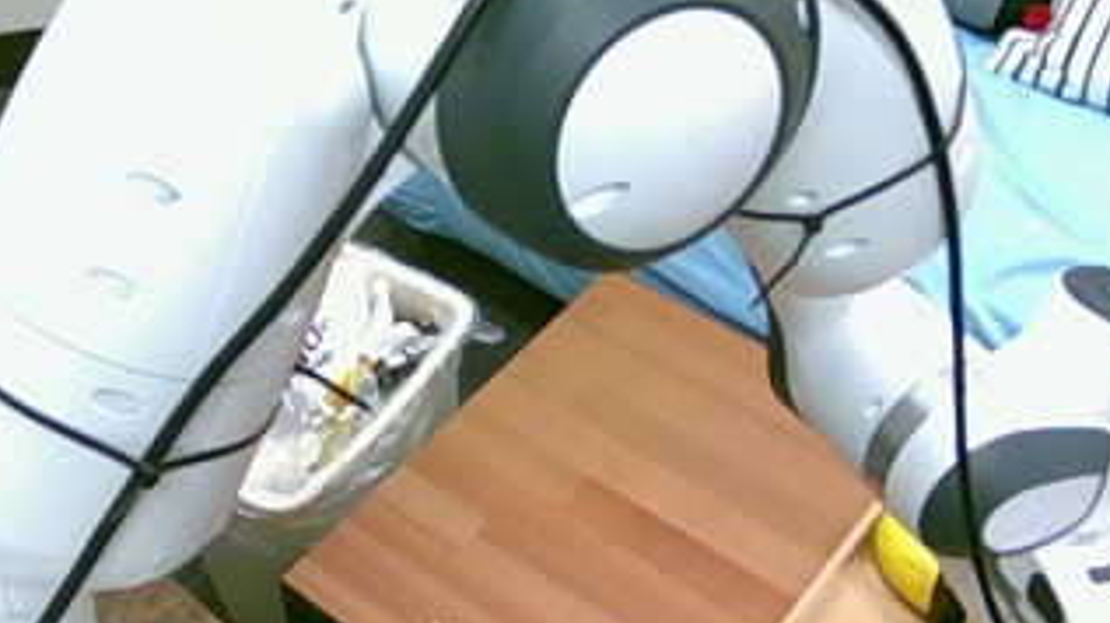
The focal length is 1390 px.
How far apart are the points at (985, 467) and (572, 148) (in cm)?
38.5
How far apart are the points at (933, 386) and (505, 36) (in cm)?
40.6
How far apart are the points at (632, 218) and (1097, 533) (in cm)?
48.8
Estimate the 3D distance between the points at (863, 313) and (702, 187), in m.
0.39
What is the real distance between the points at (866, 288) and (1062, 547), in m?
0.30
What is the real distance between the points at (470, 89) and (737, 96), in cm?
7.1
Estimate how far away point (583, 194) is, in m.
0.37
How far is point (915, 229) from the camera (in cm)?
51.6
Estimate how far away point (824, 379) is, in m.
0.73
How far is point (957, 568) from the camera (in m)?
0.87
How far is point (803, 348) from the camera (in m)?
0.74
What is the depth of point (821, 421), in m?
0.74
